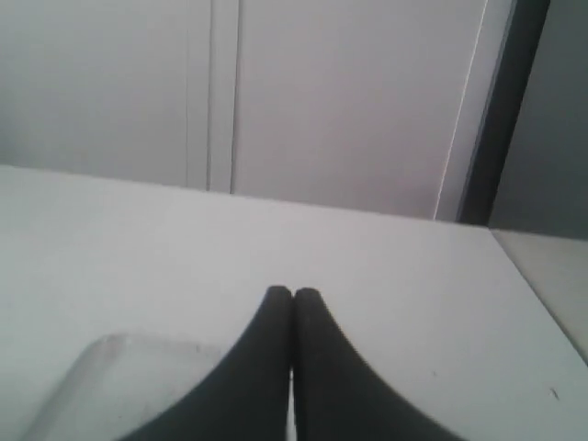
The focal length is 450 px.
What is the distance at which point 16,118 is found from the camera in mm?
1172

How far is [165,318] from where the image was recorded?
1.472 ft

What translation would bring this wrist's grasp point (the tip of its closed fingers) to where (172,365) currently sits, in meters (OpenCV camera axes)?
(-0.103, 0.109, 0.271)

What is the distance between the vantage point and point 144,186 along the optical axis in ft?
2.461

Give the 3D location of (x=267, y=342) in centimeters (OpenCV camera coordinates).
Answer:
(-0.5, 2.7, 8.7)

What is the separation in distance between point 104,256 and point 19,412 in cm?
22.7

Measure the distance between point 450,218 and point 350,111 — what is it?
0.362 metres

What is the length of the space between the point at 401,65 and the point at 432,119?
14.3cm

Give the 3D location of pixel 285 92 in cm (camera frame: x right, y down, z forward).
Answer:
(-1.8, -25.5, 106.4)

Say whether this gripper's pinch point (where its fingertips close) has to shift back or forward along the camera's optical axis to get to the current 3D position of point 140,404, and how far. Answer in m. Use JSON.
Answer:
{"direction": "forward", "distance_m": 0.232}

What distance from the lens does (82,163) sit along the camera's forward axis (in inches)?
47.01

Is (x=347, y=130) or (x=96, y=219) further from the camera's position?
(x=347, y=130)

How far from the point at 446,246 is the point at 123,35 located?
0.868 m

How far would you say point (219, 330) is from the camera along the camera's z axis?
44.0 centimetres

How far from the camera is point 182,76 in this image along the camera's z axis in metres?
1.079

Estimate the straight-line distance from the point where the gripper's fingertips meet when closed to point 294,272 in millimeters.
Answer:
433

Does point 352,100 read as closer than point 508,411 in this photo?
No

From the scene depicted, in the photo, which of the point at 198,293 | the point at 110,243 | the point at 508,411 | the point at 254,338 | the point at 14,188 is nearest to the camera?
the point at 254,338

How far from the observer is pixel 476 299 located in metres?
0.532

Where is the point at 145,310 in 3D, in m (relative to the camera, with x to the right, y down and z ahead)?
(-0.148, 0.110, 0.458)

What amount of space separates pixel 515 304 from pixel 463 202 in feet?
1.878

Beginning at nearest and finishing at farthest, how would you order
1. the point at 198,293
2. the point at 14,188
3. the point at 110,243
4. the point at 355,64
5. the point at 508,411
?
the point at 508,411
the point at 198,293
the point at 110,243
the point at 14,188
the point at 355,64

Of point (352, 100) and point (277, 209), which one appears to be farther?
point (352, 100)

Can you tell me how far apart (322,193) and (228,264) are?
0.616 meters

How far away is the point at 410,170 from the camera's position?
1.091m

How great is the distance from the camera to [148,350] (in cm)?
40.4

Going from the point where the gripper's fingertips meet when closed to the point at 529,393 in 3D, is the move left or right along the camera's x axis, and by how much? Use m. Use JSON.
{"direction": "right", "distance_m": 0.208}
